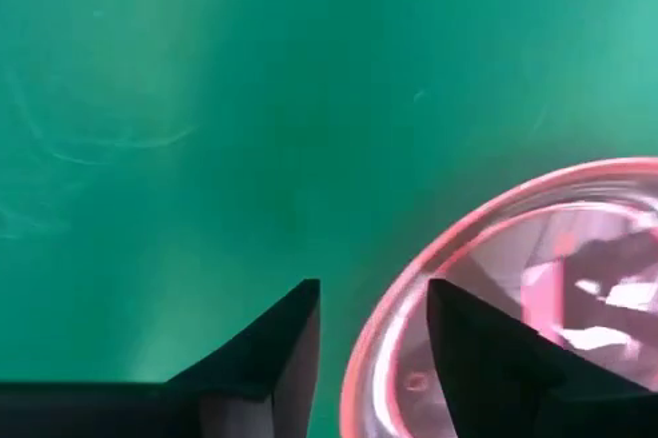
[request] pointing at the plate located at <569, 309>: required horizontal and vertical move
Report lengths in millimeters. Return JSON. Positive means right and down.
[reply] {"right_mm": 83, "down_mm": 36}
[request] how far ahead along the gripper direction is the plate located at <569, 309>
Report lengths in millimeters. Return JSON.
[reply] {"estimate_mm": 51}
